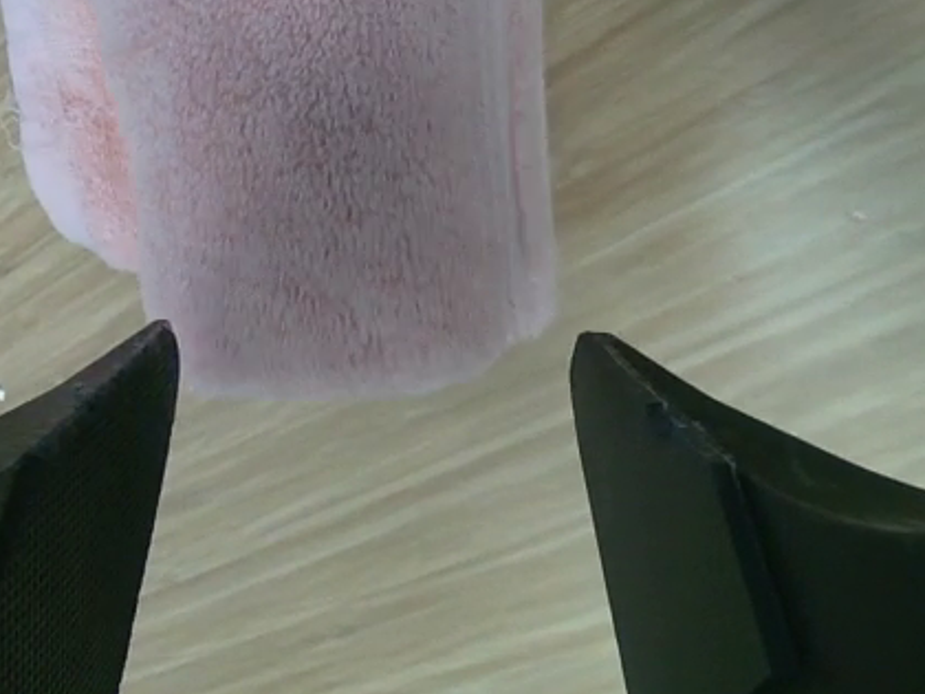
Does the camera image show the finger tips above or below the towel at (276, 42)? below
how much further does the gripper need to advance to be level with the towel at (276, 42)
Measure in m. ~0.046 m
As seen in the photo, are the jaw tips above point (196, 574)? yes
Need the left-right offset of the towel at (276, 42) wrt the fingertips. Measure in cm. left 1.9 cm
